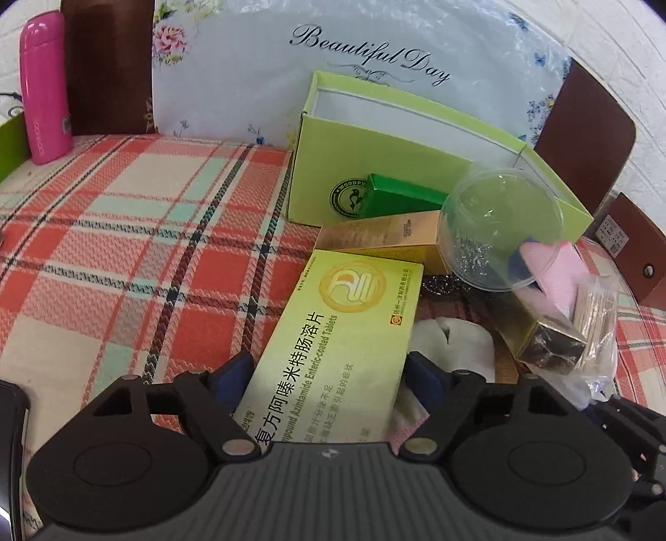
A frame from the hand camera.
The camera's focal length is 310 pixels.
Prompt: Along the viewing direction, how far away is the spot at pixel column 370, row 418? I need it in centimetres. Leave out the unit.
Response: 11.6

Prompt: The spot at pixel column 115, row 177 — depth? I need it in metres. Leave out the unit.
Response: 0.230

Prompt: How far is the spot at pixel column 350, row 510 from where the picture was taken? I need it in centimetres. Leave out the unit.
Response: 4.2

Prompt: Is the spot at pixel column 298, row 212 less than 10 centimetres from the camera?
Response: No

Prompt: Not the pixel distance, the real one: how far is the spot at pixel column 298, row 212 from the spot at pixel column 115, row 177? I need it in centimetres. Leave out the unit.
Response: 18.4

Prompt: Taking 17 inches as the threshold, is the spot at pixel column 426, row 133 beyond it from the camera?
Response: No

